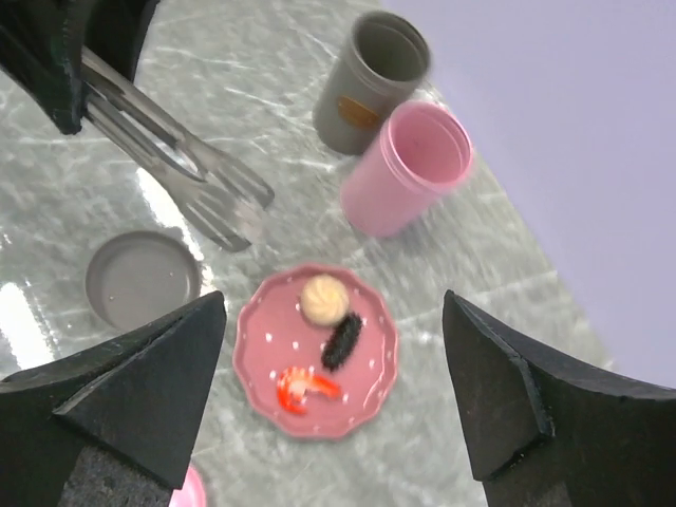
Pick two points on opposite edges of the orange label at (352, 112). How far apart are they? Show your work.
Actual size ≈ 5.4 cm
Edges: (338, 103), (375, 126)
Size in pixels = sqrt((375 - 338)^2 + (126 - 103)^2) = 44 px
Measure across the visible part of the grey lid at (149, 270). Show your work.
Actual size ≈ 11.0 cm
Edges: (88, 301), (188, 251)
Size in pixels = sqrt((188 - 88)^2 + (301 - 251)^2) = 112 px
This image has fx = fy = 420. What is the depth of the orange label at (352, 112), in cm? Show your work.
Distance = focal length * actual size / size in pixels = 420 * 5.4 / 44 = 51.5 cm
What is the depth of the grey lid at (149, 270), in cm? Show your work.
Distance = focal length * actual size / size in pixels = 420 * 11.0 / 112 = 41.2 cm
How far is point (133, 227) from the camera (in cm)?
46.8
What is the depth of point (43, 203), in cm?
44.3
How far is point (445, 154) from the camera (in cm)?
50.3
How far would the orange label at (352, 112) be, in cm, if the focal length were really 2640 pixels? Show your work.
Distance = focal length * actual size / size in pixels = 2640 * 5.4 / 44 = 324.0 cm
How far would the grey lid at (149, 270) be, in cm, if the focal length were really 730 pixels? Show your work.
Distance = focal length * actual size / size in pixels = 730 * 11.0 / 112 = 71.7 cm
